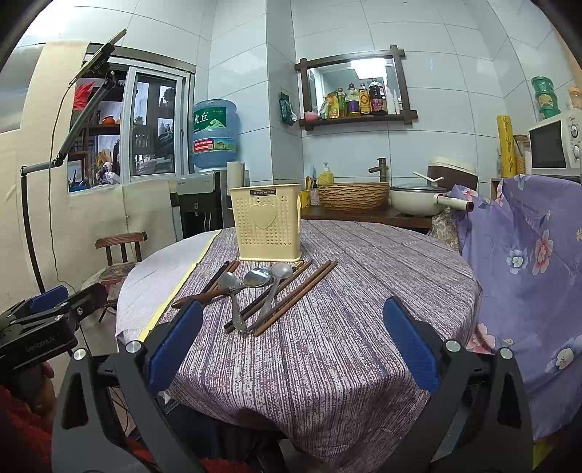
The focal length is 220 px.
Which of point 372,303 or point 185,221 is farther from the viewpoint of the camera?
point 185,221

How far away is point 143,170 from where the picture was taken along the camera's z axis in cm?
98.9

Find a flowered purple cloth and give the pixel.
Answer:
(527, 262)

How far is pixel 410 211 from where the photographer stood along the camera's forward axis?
844 mm

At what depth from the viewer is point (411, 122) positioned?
1068 mm

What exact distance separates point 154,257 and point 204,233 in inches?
9.50

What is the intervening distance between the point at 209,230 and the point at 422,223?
1.00 meters

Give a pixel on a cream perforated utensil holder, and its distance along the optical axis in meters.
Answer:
[267,227], 0.438 meters

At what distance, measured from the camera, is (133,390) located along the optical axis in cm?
4.3

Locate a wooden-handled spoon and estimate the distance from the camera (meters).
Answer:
(226, 291), 0.310 meters

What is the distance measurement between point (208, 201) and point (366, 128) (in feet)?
3.33

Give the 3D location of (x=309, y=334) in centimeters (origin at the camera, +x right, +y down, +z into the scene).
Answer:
(1.9, 10.6, 22.3)

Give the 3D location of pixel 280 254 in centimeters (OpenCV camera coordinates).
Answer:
(-2.3, 3.9, 44.9)

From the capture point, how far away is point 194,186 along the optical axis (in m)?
1.04

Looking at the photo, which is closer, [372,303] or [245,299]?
[372,303]

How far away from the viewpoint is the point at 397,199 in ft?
2.89

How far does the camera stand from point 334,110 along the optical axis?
1.20m

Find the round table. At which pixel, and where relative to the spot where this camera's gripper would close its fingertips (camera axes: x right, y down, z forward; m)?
(364, 291), offset (0.104, 0.045, 0.176)

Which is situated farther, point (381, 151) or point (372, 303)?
point (381, 151)

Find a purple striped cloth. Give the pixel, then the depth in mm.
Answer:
(327, 364), 176 mm

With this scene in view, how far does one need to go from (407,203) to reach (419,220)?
8.6 centimetres

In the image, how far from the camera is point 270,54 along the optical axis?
3.313 feet
